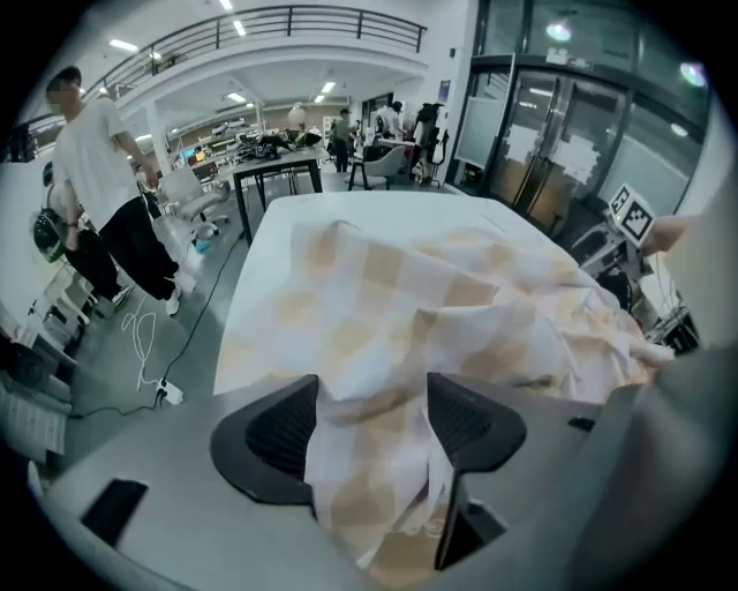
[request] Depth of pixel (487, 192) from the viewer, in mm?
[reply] 2230 millimetres, roughly.
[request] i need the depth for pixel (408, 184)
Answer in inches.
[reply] 108.8 inches or so.
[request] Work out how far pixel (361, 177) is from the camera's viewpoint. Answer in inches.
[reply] Depth: 52.9 inches.
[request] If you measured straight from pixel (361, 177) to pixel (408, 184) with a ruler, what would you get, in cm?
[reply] About 187.4 centimetres apart.
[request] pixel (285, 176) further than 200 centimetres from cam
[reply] yes
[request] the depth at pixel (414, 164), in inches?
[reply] I'd estimate 107.1 inches.
